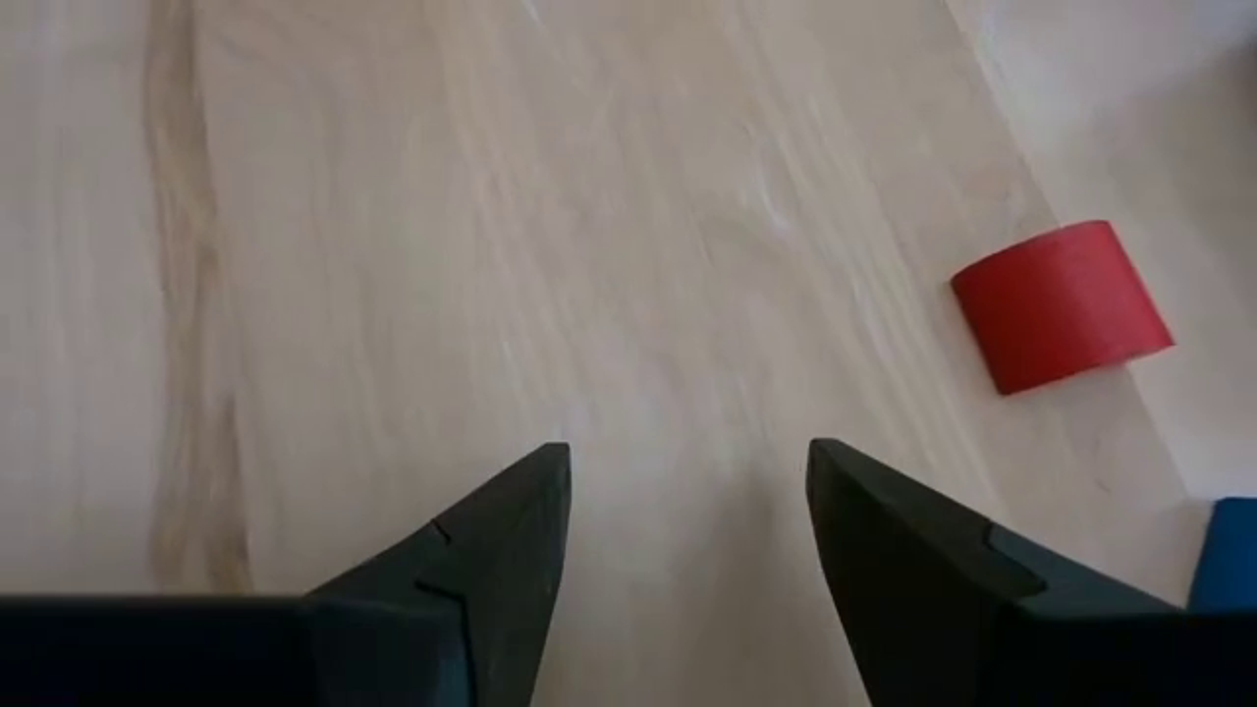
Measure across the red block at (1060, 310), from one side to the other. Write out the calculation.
True span ≈ 3.0 cm
Edge pixels: (1030, 237), (1085, 370)
Span in the image = √((1085 - 1030)² + (370 - 237)²) = 144 px
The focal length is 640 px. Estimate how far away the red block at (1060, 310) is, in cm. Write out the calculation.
Distance = focal length · true span / span in the image = 640 · 3.0 / 144 = 13.3 cm
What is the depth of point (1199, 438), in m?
0.145
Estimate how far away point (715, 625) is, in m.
0.110
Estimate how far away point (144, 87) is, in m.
0.120
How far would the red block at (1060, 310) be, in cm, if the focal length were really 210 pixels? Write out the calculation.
Distance = focal length · true span / span in the image = 210 · 3.0 / 144 = 4.4 cm
